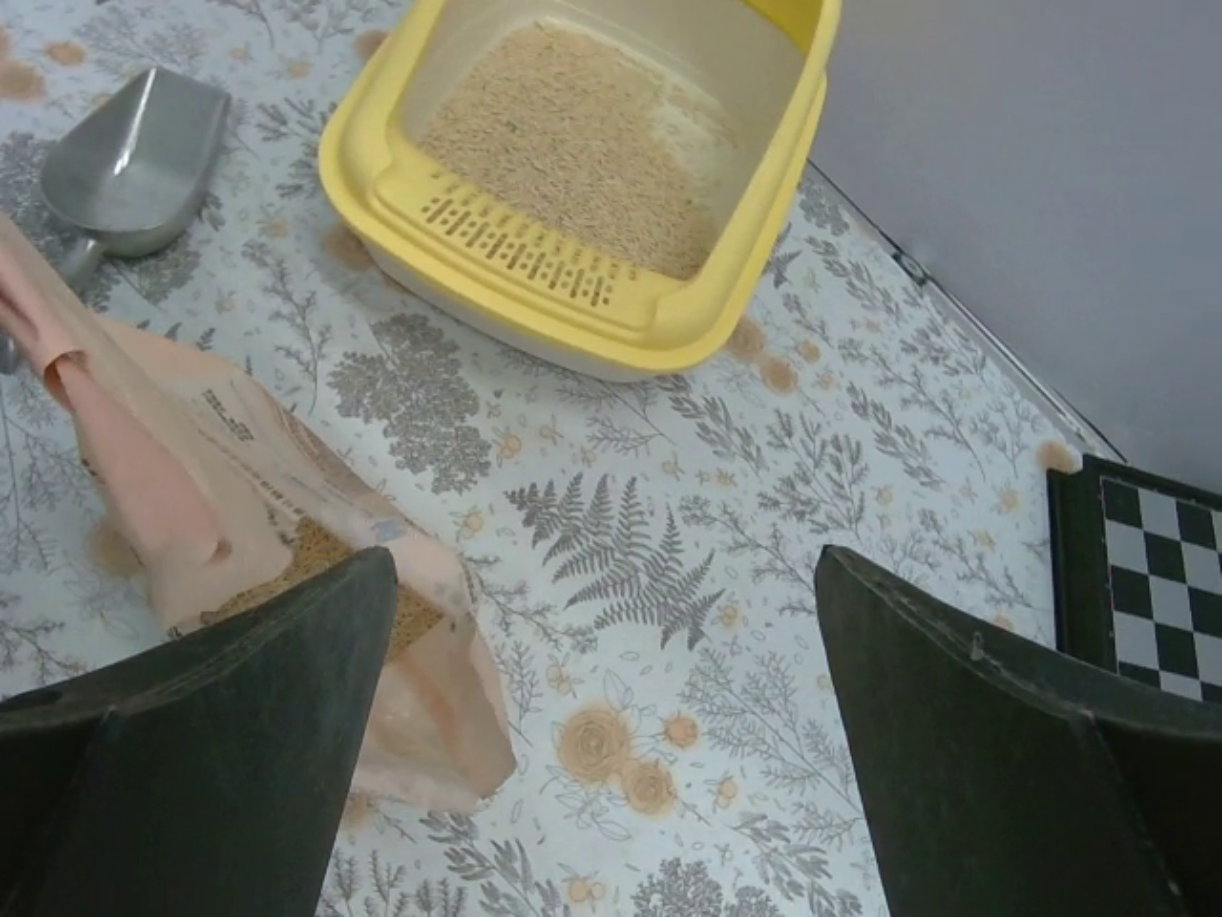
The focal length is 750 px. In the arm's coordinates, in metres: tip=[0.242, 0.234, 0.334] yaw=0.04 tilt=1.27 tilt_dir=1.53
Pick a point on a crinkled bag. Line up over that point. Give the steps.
Crinkled bag: at (155, 415)
Going straight down, the gripper lands at: (470, 701)
Offset right in the picture ≈ -0.101 m
Offset up in the picture ≈ 0.039 m
Picture right, in the arm's axes = (cos(yaw), sin(yaw)) = (cos(0.04), sin(0.04)) = (0.999, 0.040)
Picture up, in the arm's axes = (-sin(yaw), cos(yaw)) = (-0.040, 0.999)
Move = offset right × picture right + offset up × picture up = -0.101 × (0.999, 0.040) + 0.039 × (-0.040, 0.999) = (-0.102, 0.035) m
Target = tip + move = (0.242, 0.234) + (-0.102, 0.035) = (0.140, 0.269) m
Length of the move = √((-0.102)² + 0.035²) = 0.108 m
Lined up before the move (within 0.02 m)? 0.108 ≥ 0.02, so no
